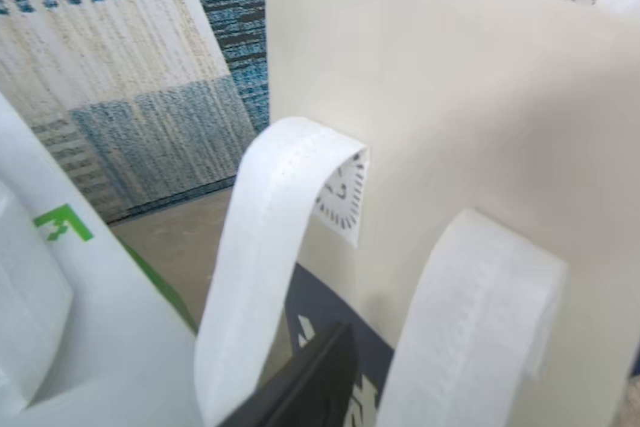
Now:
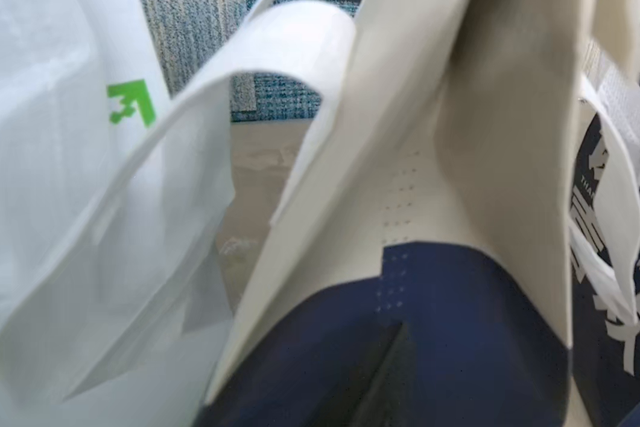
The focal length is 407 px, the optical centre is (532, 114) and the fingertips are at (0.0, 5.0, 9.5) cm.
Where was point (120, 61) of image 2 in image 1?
[39, 196]
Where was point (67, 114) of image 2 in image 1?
[2, 246]
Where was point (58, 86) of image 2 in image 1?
out of view
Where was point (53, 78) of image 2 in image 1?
out of view
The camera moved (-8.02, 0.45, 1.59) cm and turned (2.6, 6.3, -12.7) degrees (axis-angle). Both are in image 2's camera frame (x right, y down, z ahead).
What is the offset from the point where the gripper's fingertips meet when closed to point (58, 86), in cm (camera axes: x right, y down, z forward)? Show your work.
Same point in image 1: out of view, so can't triangulate
Depth by eye ≈ 10.6 cm
Right of the camera = (x − centre x) × depth / focal length = (58 − 532) × 10.6 / 407 = -12.3 cm
Down from the camera = (y − centre y) × depth / focal length = (86 − 114) × 10.6 / 407 = -0.7 cm
Offset = (right, down, depth) − fingertips = (-12.3, -0.7, 10.6) − (0.0, 5.0, 9.5) = (-12.3, -5.7, 1.1) cm
Is that point where the fingertips would close? no
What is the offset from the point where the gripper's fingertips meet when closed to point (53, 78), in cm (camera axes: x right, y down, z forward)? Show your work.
Same point in image 1: out of view, so can't triangulate
Depth by eye ≈ 10.5 cm
Right of the camera = (x − centre x) × depth / focal length = (53 − 532) × 10.5 / 407 = -12.4 cm
Down from the camera = (y − centre y) × depth / focal length = (78 − 114) × 10.5 / 407 = -0.9 cm
Offset = (right, down, depth) − fingertips = (-12.4, -0.9, 10.5) − (0.0, 5.0, 9.5) = (-12.4, -5.9, 1.0) cm
Is that point where the fingertips would close? no
